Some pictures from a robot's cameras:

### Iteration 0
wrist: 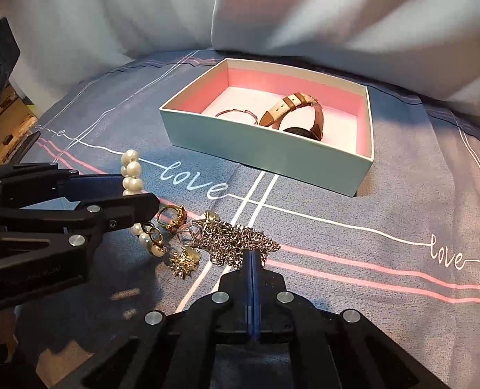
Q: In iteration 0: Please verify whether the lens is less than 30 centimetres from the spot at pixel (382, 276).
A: yes
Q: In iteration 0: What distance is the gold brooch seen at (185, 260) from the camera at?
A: around 14.6 centimetres

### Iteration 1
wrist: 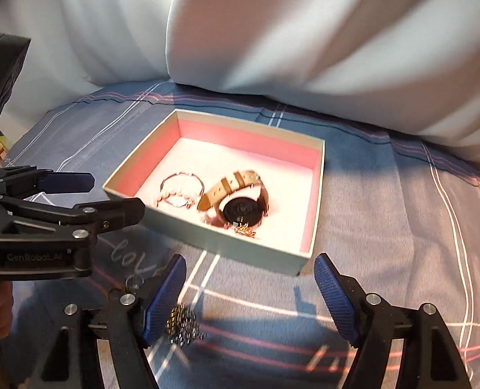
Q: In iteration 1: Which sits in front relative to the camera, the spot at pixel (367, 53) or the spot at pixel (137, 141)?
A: the spot at pixel (367, 53)
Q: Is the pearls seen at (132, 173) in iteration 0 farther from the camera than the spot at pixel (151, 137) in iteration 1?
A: no
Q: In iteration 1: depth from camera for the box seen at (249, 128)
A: around 25.3 centimetres
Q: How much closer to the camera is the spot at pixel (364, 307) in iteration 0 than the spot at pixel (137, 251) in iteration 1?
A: 7.9 centimetres
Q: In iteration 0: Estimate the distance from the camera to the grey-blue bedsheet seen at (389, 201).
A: around 15.9 centimetres
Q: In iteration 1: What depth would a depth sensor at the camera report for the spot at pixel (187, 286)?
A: around 17.3 centimetres
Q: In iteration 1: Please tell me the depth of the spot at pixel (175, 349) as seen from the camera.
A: around 13.4 centimetres
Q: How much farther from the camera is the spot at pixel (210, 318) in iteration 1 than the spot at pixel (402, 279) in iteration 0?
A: 4.0 centimetres
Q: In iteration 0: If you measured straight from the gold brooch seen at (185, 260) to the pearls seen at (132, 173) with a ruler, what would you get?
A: around 7.1 centimetres
